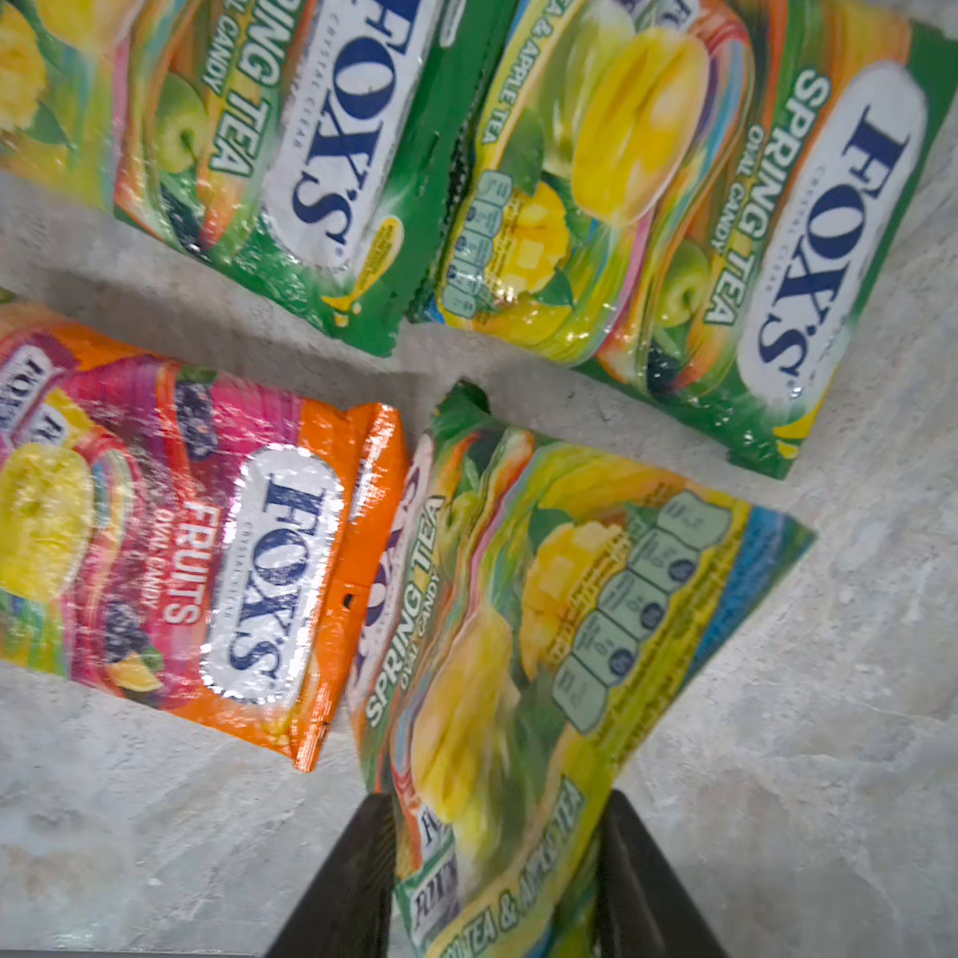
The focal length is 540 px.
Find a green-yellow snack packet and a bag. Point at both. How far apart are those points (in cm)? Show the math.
Green-yellow snack packet: pixel (574, 573), depth: about 10.0 cm
Bag: pixel (148, 510), depth: about 17.7 cm
Offset in the image plane: about 12.9 cm
Depth offset = 17.7 - 10.0 = 7.7 cm
Straight-line distance = sqrt(offset in the image plane^2 + depth offset^2) = sqrt(12.9^2 + 7.7^2) = 15.0 cm
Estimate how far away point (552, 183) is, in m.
0.16
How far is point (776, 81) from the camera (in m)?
0.16
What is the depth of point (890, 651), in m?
0.23
